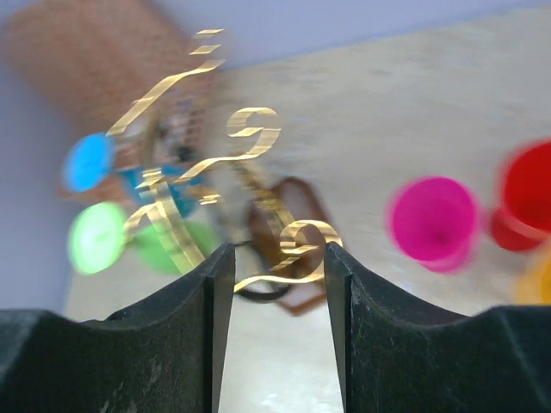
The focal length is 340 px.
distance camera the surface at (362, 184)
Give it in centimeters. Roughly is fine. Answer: 53
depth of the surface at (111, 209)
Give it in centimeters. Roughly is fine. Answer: 37
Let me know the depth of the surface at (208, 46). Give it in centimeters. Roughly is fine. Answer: 68
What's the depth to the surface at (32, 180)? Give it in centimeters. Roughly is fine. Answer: 77
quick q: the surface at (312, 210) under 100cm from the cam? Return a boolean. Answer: True
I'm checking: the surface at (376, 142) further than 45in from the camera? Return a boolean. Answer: False
